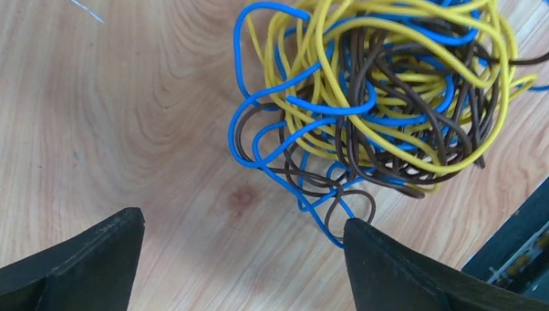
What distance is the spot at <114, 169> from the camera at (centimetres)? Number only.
17.0
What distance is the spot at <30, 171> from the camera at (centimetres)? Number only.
16.7
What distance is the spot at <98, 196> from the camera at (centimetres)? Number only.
17.4
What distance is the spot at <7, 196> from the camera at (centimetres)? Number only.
17.1
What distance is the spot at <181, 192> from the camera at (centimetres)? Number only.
17.7
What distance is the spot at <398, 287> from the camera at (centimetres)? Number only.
9.5
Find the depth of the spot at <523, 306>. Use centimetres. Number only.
7.0
